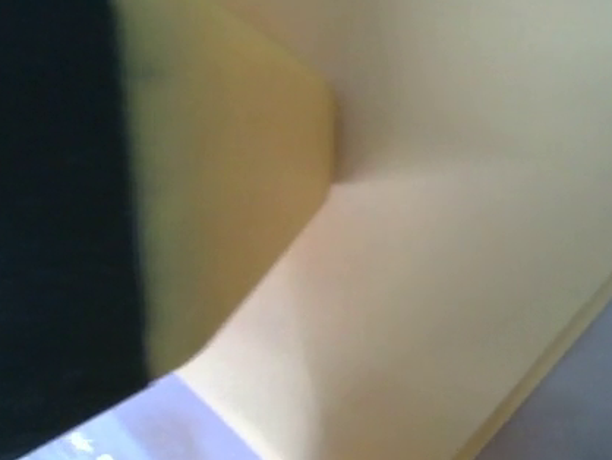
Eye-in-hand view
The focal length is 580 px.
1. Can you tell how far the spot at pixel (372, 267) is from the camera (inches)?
3.2 inches.
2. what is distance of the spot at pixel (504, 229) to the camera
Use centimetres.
7.1 centimetres.
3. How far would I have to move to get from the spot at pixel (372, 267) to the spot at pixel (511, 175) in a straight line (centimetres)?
2.3 centimetres.
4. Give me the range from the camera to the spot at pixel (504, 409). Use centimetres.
7.5 centimetres.
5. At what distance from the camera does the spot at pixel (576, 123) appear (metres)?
0.064 metres.
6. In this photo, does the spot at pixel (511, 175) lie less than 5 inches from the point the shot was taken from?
Yes.
